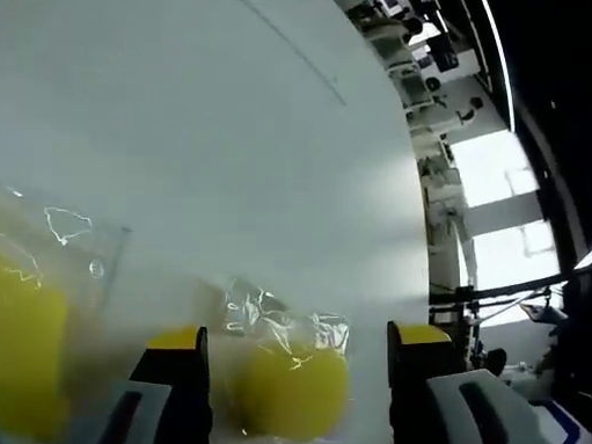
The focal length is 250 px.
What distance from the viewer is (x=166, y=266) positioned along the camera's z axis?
121 mm

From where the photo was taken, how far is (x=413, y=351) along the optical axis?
0.076 meters

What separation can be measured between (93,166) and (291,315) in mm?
172

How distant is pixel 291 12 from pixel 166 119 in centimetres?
35.6

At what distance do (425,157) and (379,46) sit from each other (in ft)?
9.696

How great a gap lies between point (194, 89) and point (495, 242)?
5.017 m

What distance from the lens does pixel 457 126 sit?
273.5 cm

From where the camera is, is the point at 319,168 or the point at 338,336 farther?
the point at 319,168

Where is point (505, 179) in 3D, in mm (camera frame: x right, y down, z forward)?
(4227, -817, 3536)

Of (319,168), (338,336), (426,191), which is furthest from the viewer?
(426,191)

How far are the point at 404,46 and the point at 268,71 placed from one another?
93.34 inches

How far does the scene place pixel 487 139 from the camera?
3968 millimetres

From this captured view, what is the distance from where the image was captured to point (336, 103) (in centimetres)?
33.6

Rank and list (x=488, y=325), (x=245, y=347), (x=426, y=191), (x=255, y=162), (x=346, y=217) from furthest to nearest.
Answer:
(x=426, y=191)
(x=488, y=325)
(x=346, y=217)
(x=255, y=162)
(x=245, y=347)

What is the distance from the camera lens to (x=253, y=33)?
219 mm

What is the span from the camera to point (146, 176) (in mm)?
120

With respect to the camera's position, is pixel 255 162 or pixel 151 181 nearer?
pixel 151 181

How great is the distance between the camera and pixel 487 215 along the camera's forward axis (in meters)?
3.673

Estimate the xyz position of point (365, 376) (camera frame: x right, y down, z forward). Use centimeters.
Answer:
(8.6, 19.3, 25.4)

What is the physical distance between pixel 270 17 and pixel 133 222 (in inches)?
12.80

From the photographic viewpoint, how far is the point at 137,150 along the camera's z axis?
11.7 centimetres

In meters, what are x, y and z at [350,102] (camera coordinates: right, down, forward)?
(0.095, -0.207, 0.384)

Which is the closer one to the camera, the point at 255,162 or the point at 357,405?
the point at 255,162
